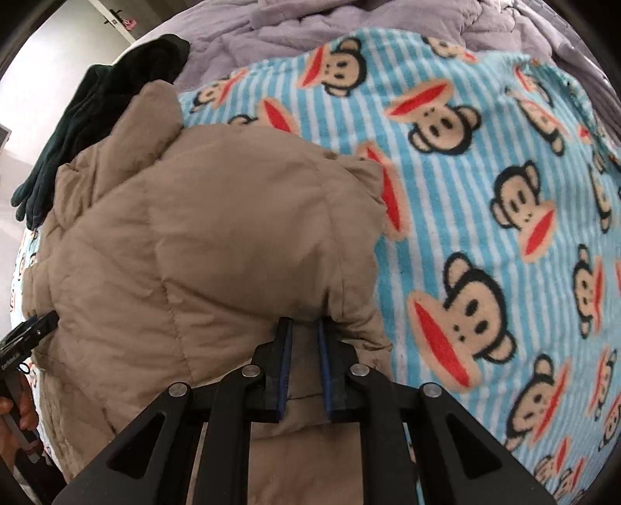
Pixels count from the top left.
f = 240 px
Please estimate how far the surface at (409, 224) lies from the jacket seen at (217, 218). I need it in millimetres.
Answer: 116 millimetres
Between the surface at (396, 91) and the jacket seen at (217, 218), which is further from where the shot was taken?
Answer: the surface at (396, 91)
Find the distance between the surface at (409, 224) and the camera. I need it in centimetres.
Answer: 14.4 centimetres
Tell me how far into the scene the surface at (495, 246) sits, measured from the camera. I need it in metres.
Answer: 0.124 metres
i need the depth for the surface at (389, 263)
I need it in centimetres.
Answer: 14.3 centimetres
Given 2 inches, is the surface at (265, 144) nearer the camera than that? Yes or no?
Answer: no
